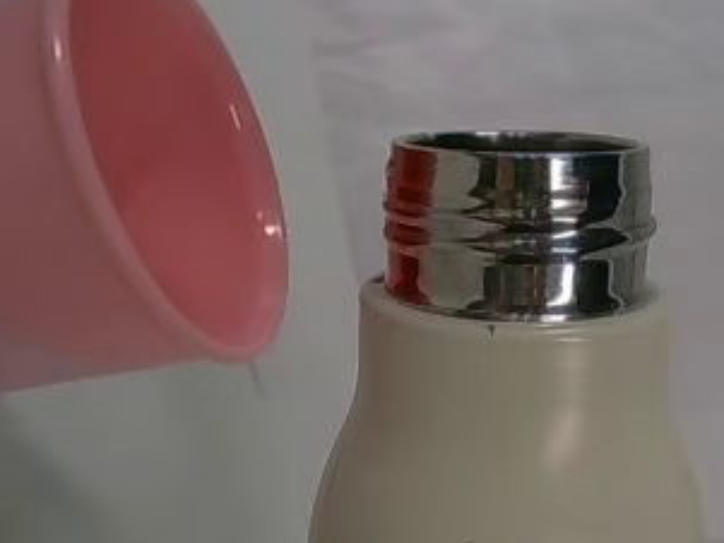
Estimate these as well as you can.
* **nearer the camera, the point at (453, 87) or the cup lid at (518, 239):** the cup lid at (518, 239)
